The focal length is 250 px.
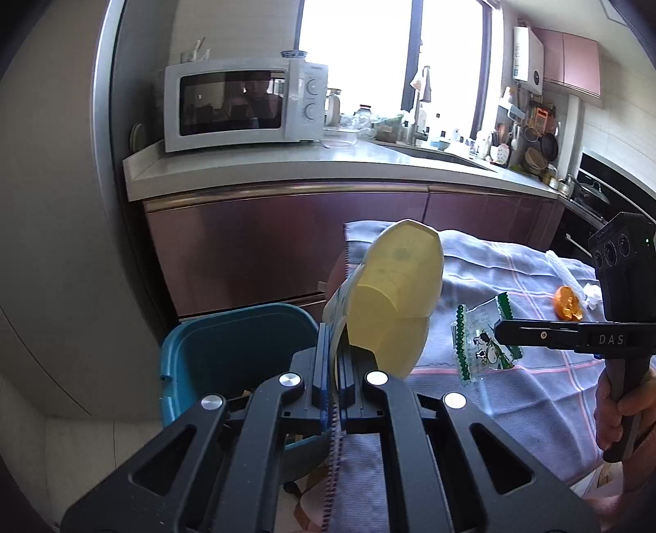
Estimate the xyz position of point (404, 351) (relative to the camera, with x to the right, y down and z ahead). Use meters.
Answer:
(0.043, 0.050, 0.134)

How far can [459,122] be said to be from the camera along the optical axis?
1408mm

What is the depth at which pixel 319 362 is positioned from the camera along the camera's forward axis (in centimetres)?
8.7

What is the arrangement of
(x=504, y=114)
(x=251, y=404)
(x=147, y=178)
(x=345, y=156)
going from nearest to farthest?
(x=251, y=404), (x=147, y=178), (x=345, y=156), (x=504, y=114)

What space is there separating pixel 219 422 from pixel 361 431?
43mm

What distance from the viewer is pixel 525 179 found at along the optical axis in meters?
1.165

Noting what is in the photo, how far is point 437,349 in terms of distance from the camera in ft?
0.713

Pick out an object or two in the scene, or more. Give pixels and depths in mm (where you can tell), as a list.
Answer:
- crushed paper cup (393,299): 127 mm
- crumpled tissue (591,293)
- orange peel (567,303)
- teal trash bin (230,352): 317 mm
- white microwave (242,104): 525 mm

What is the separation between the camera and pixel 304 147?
63.3 centimetres

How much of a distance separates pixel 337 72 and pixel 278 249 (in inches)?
39.53

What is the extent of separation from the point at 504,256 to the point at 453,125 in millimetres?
1282

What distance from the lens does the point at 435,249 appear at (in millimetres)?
118

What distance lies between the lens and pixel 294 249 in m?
0.593

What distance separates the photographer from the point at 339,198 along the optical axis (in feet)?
1.845

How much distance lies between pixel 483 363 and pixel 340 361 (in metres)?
0.170

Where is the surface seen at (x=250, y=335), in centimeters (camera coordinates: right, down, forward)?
(-10.8, 9.7, 32.0)

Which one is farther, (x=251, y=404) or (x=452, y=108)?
(x=452, y=108)

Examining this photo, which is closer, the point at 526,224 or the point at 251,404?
the point at 251,404
